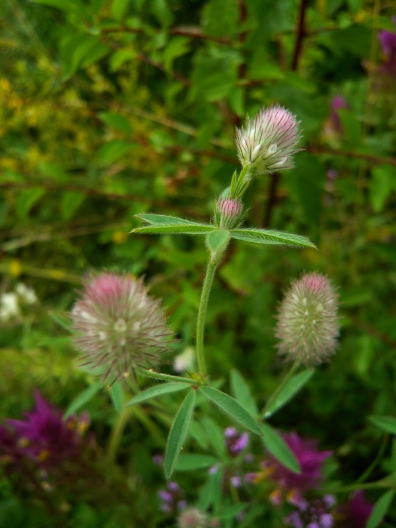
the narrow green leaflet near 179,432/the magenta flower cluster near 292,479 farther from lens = magenta flower cluster
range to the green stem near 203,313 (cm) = 13
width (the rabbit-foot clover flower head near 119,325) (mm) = 17
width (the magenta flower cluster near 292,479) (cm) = 2
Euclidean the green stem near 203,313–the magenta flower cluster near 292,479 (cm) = 7
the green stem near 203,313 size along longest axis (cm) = 2
